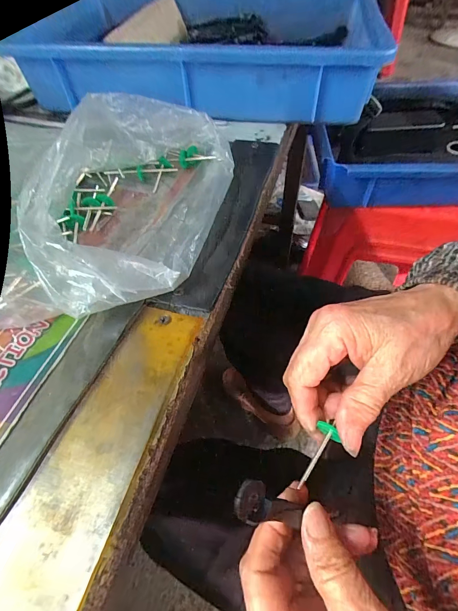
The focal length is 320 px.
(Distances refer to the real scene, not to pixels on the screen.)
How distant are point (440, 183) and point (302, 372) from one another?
16.06 inches

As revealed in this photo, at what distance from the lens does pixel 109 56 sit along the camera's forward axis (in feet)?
1.25

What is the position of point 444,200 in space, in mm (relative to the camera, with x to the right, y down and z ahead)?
(316, -154, 476)

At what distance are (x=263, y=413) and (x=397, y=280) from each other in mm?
610

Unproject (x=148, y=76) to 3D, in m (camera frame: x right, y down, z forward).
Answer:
(-0.097, -0.278, 0.393)

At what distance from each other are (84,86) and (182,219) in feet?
0.98

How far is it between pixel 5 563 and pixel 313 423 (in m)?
0.17

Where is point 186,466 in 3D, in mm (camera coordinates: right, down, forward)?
(-48, 180, 362)

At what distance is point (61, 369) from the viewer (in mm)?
203

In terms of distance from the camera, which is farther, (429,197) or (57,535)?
(429,197)

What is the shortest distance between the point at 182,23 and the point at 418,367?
69.7 centimetres

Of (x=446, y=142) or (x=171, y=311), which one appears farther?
(x=446, y=142)

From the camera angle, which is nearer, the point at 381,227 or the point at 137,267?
the point at 137,267

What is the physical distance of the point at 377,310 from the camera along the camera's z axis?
19.2 centimetres

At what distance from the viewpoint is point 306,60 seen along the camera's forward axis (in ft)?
1.09

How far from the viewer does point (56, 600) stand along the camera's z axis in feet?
0.45

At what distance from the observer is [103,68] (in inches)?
15.54

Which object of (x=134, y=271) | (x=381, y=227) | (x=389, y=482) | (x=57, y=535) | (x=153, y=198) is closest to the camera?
(x=57, y=535)

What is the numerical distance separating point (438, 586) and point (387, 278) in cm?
97.9

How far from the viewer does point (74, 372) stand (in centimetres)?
20.0

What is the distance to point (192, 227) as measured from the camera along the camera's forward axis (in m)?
0.26

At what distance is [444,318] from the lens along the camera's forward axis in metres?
0.19

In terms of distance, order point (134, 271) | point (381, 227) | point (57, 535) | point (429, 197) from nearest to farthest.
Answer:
point (57, 535) < point (134, 271) < point (429, 197) < point (381, 227)
